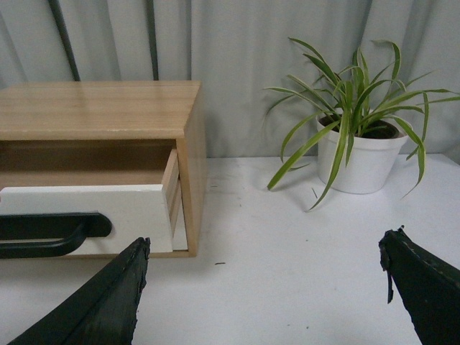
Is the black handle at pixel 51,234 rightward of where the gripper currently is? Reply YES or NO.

NO

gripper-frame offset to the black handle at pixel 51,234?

left by 17.5 centimetres, down by 11.0 centimetres, forward by 12.4 centimetres

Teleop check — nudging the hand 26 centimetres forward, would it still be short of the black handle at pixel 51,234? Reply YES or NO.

NO

